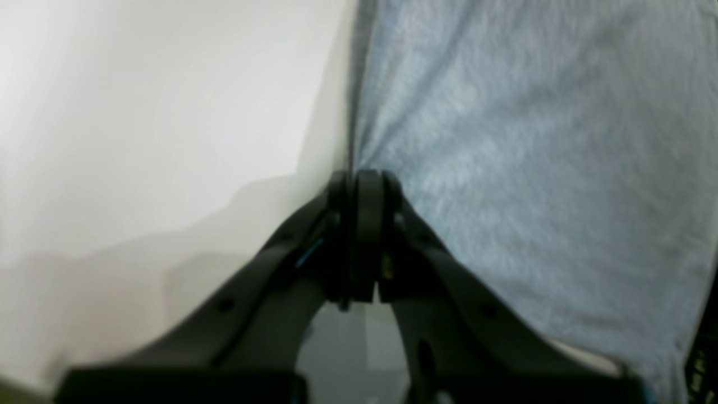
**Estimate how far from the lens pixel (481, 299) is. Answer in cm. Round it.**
Around 7 cm.

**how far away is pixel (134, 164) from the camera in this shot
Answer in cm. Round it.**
Maybe 11 cm.

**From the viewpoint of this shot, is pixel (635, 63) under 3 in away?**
No

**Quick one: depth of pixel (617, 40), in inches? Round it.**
It's about 7 in away.

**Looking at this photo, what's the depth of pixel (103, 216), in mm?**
104 mm or so.

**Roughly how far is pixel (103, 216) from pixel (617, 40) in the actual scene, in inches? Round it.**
Around 11 in.

